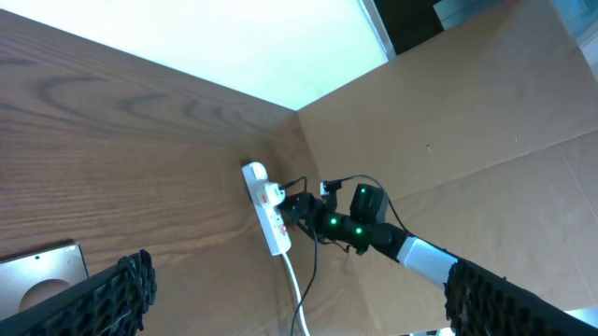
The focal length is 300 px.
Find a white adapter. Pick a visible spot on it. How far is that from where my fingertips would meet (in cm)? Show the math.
Where the fingertips would meet: pixel (298, 275), depth ≈ 9.5 cm
White adapter: pixel (266, 192), depth ≈ 63.1 cm
Ahead = object depth − fingertip depth = 63.1 − 9.5 = 53.6 cm
Right of the fingertips ≈ -7.1 cm
Down from the fingertips ≈ 1.7 cm
Distance = √(ahead² + right² + down²) = √(53.6² + (-7.1)² + 1.7²) = 54.1 cm
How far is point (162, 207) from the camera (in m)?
0.45
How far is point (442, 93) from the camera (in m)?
0.87
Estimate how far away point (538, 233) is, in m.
0.77
